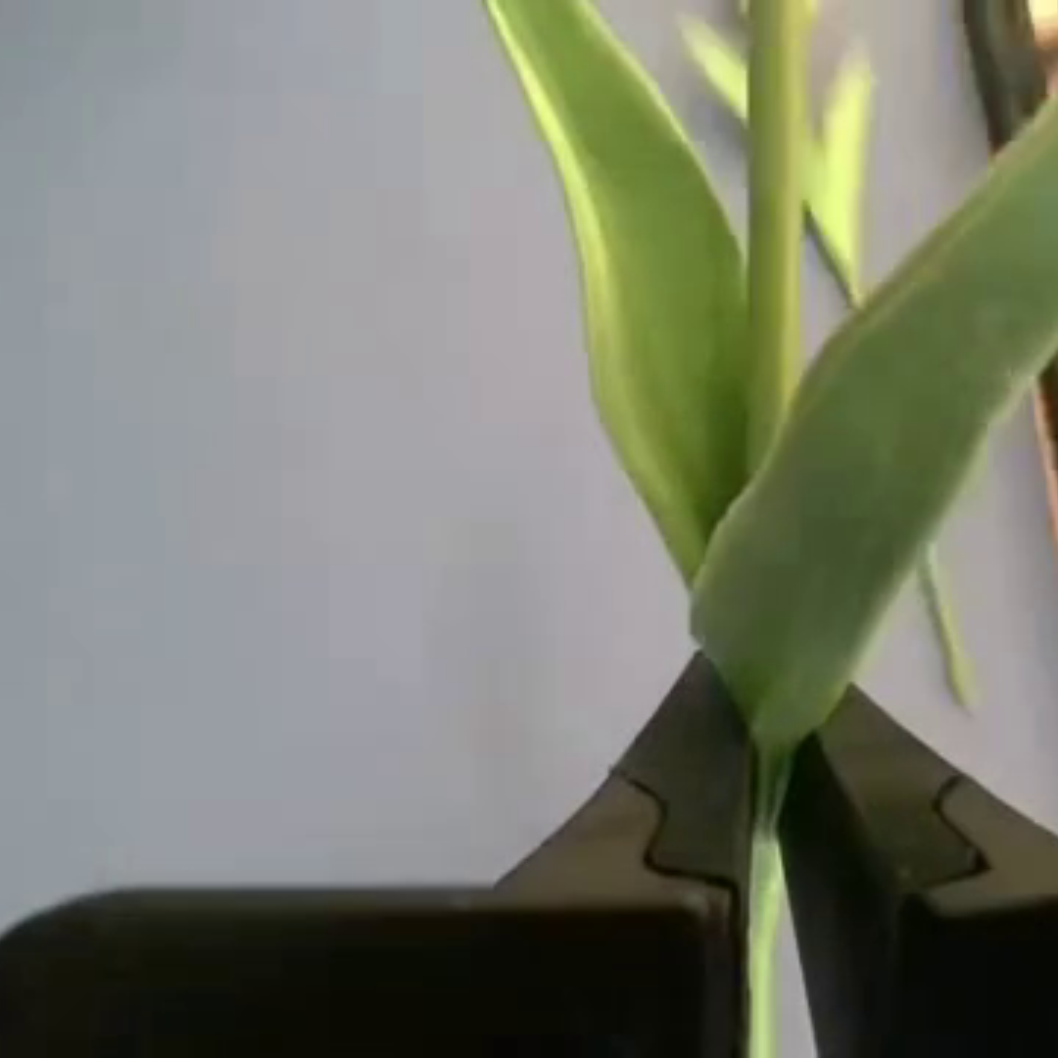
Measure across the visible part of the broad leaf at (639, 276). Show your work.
Actual span ~ 1.7 cm
Edges: (583, 292), (739, 249)
Span in the image = sqrt((739 - 583)**2 + (292 - 249)**2) = 162 px
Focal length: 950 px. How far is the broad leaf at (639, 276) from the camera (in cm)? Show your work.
Distance from the camera = focal length * actual span / span in the image = 950 * 1.7 / 162 = 10.0 cm
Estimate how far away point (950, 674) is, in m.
0.34
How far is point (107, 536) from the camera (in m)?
0.32
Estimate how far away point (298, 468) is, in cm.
33.8
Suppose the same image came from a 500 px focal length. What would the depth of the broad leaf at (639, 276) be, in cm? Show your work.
Distance from the camera = focal length * actual span / span in the image = 500 * 1.7 / 162 = 5.2 cm
